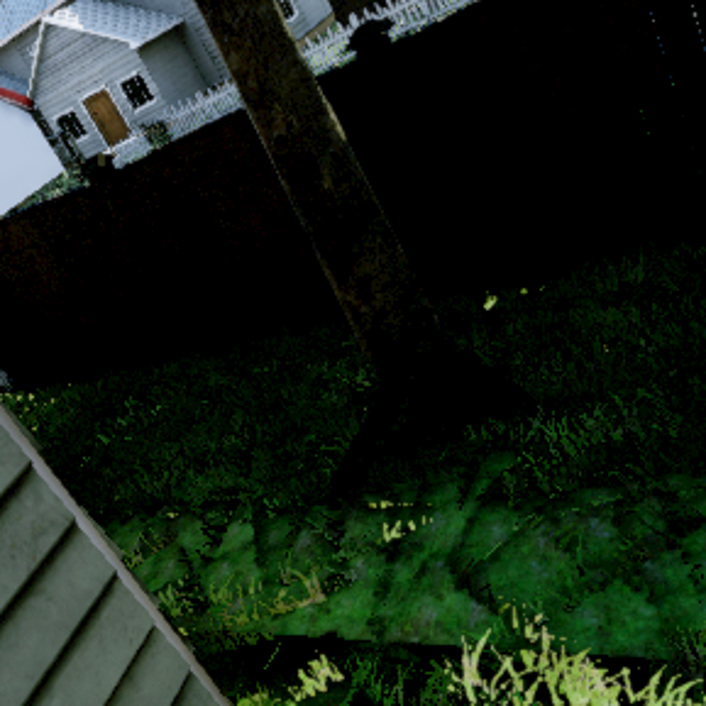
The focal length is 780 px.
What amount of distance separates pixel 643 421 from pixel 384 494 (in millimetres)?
1695

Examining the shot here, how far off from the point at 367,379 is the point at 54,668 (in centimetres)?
457

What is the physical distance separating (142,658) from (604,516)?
2.79 meters

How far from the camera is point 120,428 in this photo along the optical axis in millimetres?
8307

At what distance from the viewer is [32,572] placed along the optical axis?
7.62 ft

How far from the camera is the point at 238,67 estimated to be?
4.68 m

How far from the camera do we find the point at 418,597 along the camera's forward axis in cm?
457

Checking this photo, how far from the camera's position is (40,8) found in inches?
1231

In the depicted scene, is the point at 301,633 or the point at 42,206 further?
the point at 42,206

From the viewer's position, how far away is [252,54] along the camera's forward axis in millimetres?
4628

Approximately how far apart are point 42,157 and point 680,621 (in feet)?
11.1

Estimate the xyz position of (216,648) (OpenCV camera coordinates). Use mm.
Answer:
(-913, 1892, 5018)

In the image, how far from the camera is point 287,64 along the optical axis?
4704mm

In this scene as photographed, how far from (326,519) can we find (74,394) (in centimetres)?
561

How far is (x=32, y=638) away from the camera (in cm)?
230

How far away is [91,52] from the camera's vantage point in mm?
28729

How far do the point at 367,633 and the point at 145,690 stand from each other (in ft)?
6.71

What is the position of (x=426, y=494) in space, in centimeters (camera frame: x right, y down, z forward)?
(44, 92, 530)

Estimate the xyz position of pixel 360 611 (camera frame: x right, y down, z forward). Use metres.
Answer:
(0.01, 1.50, 4.65)
